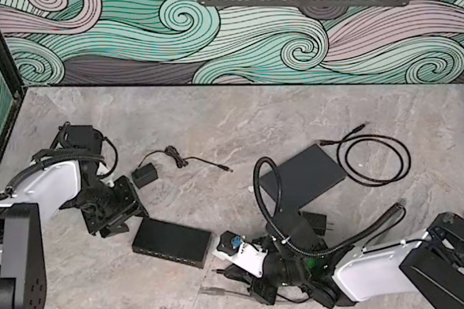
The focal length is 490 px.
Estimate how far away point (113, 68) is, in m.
1.25
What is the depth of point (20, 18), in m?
1.15
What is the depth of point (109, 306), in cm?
88.5
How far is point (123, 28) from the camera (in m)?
1.18
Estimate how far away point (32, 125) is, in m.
1.17
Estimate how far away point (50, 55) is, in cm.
122.7
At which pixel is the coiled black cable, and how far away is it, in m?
(344, 144), 1.132 m
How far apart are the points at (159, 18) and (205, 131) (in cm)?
28.4
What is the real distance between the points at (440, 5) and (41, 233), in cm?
98.3
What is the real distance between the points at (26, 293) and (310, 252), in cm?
42.2
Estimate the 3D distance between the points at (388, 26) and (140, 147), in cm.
64.3
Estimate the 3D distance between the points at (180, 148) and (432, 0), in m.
0.66
